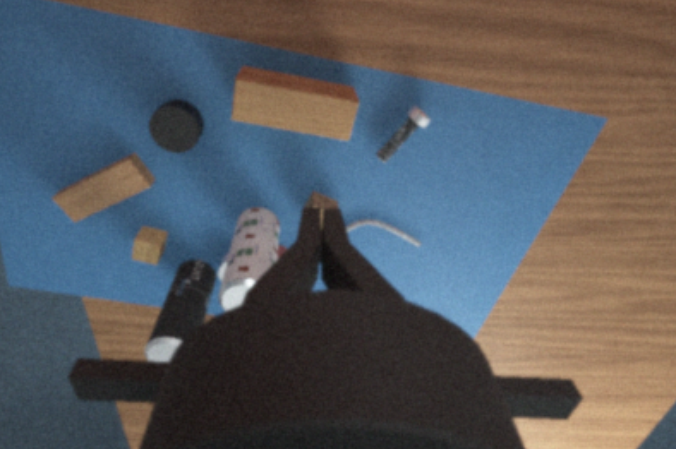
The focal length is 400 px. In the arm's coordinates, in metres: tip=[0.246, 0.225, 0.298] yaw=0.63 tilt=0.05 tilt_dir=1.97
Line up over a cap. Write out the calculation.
Cap: at (177, 125)
Going straight down, the gripper lands at: (310, 69)
Gap right in the image ≈ -0.134 m
Gap up in the image ≈ -0.060 m
Image right, in the arm's axes = (cos(yaw), sin(yaw)) = (cos(0.63), sin(0.63)) = (0.808, 0.589)
Image up, in the arm's axes = (-sin(yaw), cos(yaw)) = (-0.589, 0.808)
Move = gap right × image right + gap up × image up = -0.134 × (0.808, 0.589) + (-0.060) × (-0.589, 0.808) = (-0.073, -0.127) m
Goal = tip + move = (0.246, 0.225) + (-0.073, -0.127) = (0.173, 0.098) m
Distance to move = √((-0.073)² + (-0.127)²) = 0.146 m
Lined up to begin with (within 0.02 m)? 0.146 ≥ 0.02, so no
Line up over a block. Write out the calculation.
Block: at (294, 103)
Going straight down, the gripper lands at: (310, 69)
Gap right in the image ≈ -0.014 m
Gap up in the image ≈ -0.021 m
Image right, in the arm's axes = (cos(yaw), sin(yaw)) = (cos(0.63), sin(0.63)) = (0.808, 0.589)
Image up, in the arm's axes = (-sin(yaw), cos(yaw)) = (-0.589, 0.808)
Move = gap right × image right + gap up × image up = -0.014 × (0.808, 0.589) + (-0.021) × (-0.589, 0.808) = (0.001, -0.025) m
Goal = tip + move = (0.246, 0.225) + (0.001, -0.025) = (0.247, 0.200) m
Distance to move = √(0.001² + (-0.025)²) = 0.025 m
Lined up to begin with (within 0.02 m)? 0.025 ≥ 0.02, so no
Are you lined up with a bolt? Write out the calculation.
Bolt: at (404, 132)
Going straight down, the gripper lands at: (310, 69)
Gap right in the image ≈ 0.103 m
Gap up in the image ≈ -0.057 m
Image right, in the arm's axes = (cos(yaw), sin(yaw)) = (cos(0.63), sin(0.63)) = (0.808, 0.589)
Image up, in the arm's axes = (-sin(yaw), cos(yaw)) = (-0.589, 0.808)
Move = gap right × image right + gap up × image up = 0.103 × (0.808, 0.589) + (-0.057) × (-0.589, 0.808) = (0.117, 0.015) m
Goal = tip + move = (0.246, 0.225) + (0.117, 0.015) = (0.363, 0.240) m
Distance to move = √(0.117² + 0.015²) = 0.118 m
Lined up (within 0.02 m)? 0.118 ≥ 0.02, so no
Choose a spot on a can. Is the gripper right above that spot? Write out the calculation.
Can: at (249, 254)
Going straight down, the gripper lands at: (310, 69)
Gap right in the image ≈ -0.054 m
Gap up in the image ≈ -0.169 m
Image right, in the arm's axes = (cos(yaw), sin(yaw)) = (cos(0.63), sin(0.63)) = (0.808, 0.589)
Image up, in the arm's axes = (-sin(yaw), cos(yaw)) = (-0.589, 0.808)
Move = gap right × image right + gap up × image up = -0.054 × (0.808, 0.589) + (-0.169) × (-0.589, 0.808) = (0.056, -0.168) m
Goal = tip + move = (0.246, 0.225) + (0.056, -0.168) = (0.302, 0.057) m
Distance to move = √(0.056² + (-0.168)²) = 0.177 m
Lined up (within 0.02 m)? 0.177 ≥ 0.02, so no
